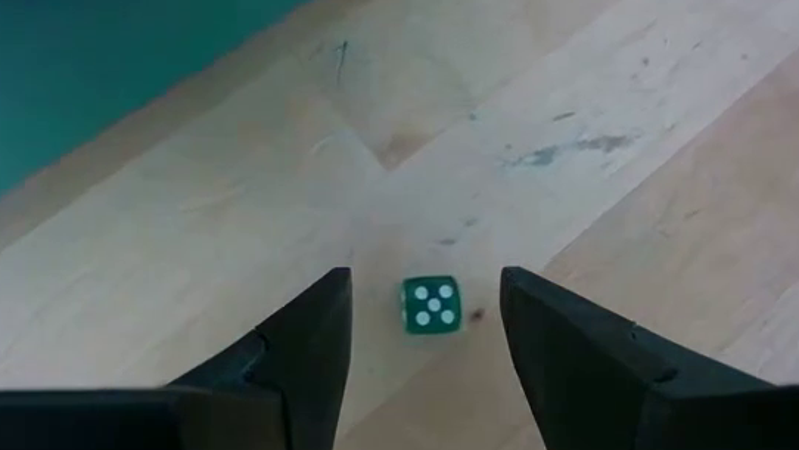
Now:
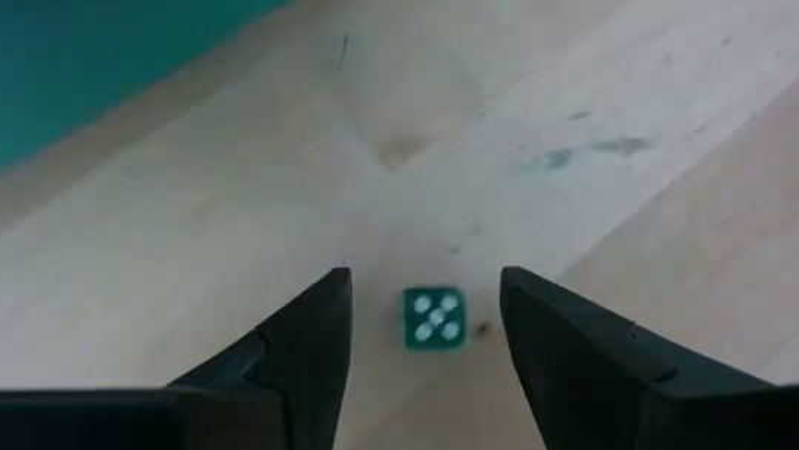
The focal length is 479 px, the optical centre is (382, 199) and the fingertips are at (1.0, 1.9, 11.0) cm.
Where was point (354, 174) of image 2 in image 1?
[353, 176]
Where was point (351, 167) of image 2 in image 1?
[351, 169]
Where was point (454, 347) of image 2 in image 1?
[451, 333]
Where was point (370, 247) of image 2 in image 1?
[370, 242]
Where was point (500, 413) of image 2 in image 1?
[493, 393]
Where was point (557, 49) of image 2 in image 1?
[543, 54]
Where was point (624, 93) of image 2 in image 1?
[604, 94]
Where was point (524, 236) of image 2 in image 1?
[513, 229]
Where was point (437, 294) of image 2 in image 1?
[434, 284]
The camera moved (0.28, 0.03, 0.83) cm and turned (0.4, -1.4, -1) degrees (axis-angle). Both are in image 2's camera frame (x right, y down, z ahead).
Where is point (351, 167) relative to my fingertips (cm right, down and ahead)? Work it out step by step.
Match in image 1: (351, 169)
Lens distortion: small
Without the rotation = (351, 169) rotated by (-0.4, 1.4, 1) degrees = (363, 172)
Disparity in x = 363 - 351 = 12 px
Pixels from centre = 363 - 382 = -19 px
Depth = (focal length · move right - pixels from centre · move ahead) / disparity = (479 · 0.28 - (-19) · 0.83) / 12 = (134.12 - (-15.77)) / 12 = 149.89 / 12 = 12.5 cm
Right of the camera = (x - centre x) · depth / focal length = (351 - 382) · 12.5 / 479 = -0.8 cm
Down from the camera = (y - centre y) · depth / focal length = (167 - 199) · 12.5 / 479 = -0.8 cm
From the fingertips = (right, down, depth) - fingertips = (-0.8, -0.8, 12.5) - (1.0, 1.9, 11.0) = (-1.8, -2.7, 1.5) cm
Between the fingers? no
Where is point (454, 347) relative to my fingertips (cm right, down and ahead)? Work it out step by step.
Match in image 1: (451, 333)
Lens distortion: small
Without the rotation = (451, 333) rotated by (-0.4, 1.4, 1) degrees = (461, 338)
Disparity in y = 338 - 347 = -9 px, too small to triangulate
Estimated depth ≈ 11.5 cm
Right of the camera = (x - centre x) · depth / focal length = (454 - 382) · 11.5 / 479 = 1.7 cm
Down from the camera = (y - centre y) · depth / focal length = (347 - 199) · 11.5 / 479 = 3.6 cm
From the fingertips = (right, down, depth) - fingertips = (1.7, 3.6, 11.5) - (1.0, 1.9, 11.0) = (0.7, 1.7, 0.5) cm
Between the fingers? maybe
